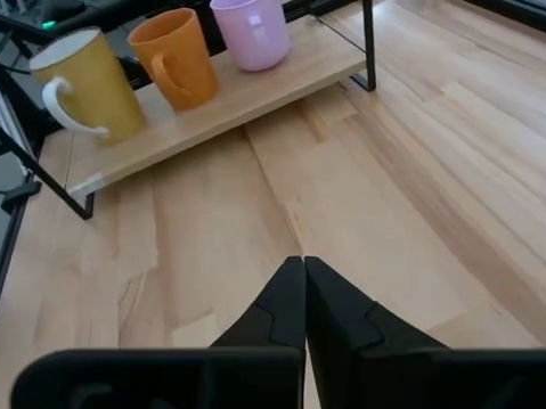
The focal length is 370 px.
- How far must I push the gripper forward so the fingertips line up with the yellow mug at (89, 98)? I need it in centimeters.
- 35.0 centimeters
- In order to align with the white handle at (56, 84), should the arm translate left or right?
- left
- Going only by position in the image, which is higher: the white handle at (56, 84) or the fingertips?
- the white handle at (56, 84)
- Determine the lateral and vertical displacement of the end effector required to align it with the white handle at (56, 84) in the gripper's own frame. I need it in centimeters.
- left 24.4 centimeters and up 4.1 centimeters
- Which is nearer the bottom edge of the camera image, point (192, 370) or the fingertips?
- point (192, 370)
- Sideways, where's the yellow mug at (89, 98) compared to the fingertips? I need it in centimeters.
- left 22.4 centimeters
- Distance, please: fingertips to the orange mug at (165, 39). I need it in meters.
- 0.387 meters
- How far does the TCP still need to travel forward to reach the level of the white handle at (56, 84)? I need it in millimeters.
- 322 millimeters
